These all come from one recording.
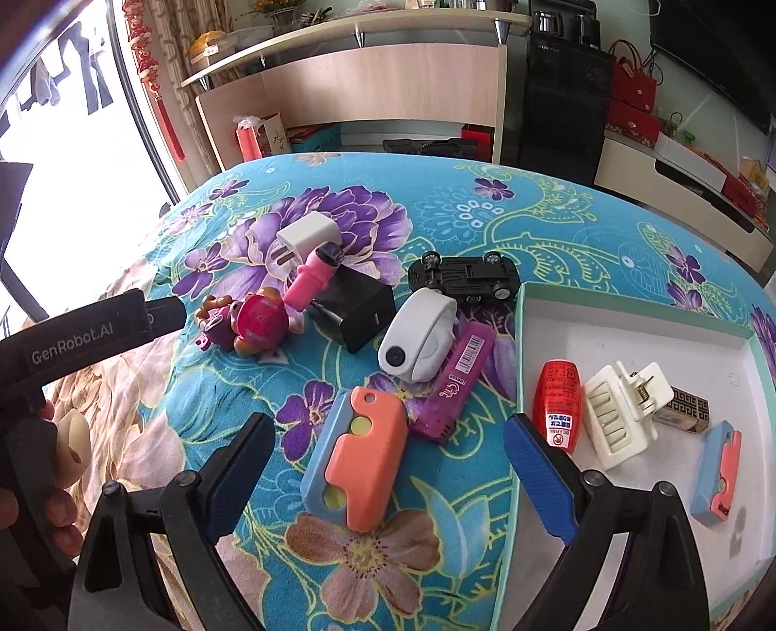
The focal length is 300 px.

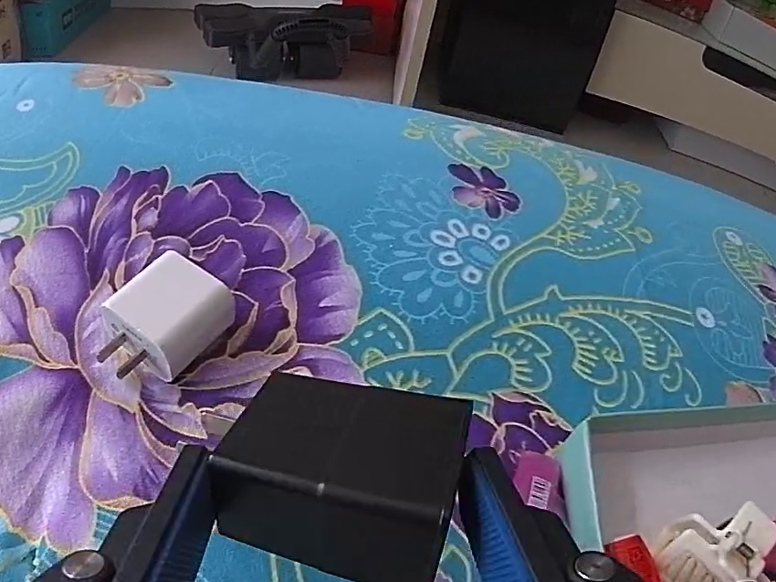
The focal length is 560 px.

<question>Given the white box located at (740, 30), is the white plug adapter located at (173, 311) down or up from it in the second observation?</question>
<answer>down</answer>
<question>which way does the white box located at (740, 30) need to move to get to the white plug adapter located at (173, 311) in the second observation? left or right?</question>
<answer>left</answer>
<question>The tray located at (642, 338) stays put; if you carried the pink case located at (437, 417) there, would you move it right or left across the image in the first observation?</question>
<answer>right</answer>
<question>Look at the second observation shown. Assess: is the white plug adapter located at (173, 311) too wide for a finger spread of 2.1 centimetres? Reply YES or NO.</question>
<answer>YES</answer>
